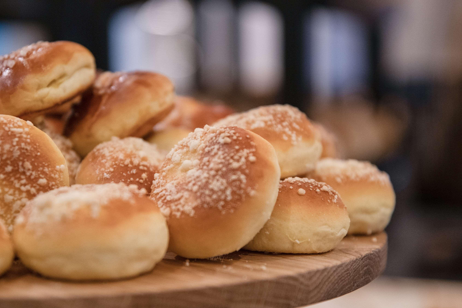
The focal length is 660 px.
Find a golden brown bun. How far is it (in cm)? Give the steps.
Location: (91, 233)
Endpoints: (13, 235), (167, 231)
Size in the image = sqrt((167 - 13)**2 + (235 - 231)**2) = 154 px
Actual size ~ 9.3 cm
Depth = focal length * actual size / size in the image = 660 * 9.3 / 154 = 39.9 cm
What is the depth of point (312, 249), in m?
0.461
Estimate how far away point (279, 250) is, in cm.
46.2
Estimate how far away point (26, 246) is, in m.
0.404
